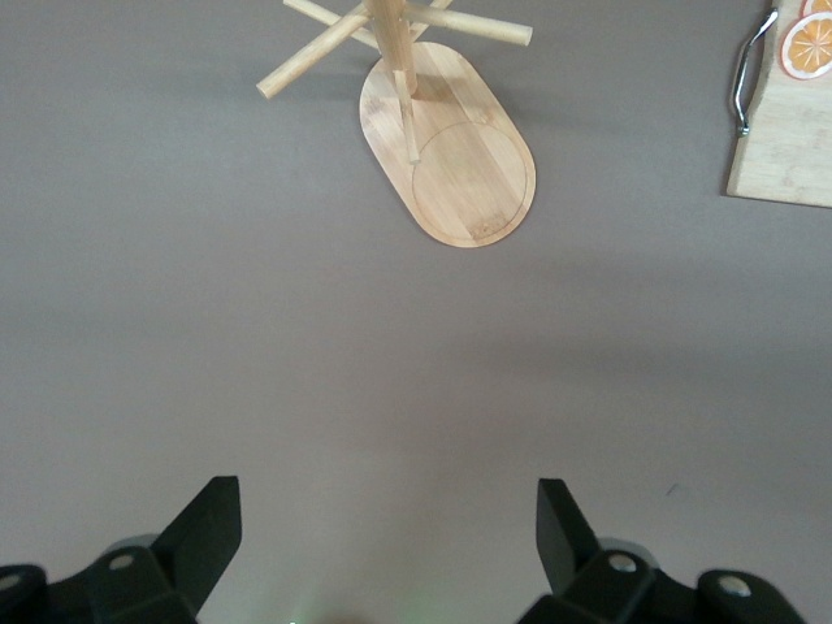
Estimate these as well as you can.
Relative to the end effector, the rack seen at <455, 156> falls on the right.
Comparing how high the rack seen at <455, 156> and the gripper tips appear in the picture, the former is higher.
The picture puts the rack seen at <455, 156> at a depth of 523 mm.
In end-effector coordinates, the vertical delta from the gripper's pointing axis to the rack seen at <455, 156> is 197 mm up.
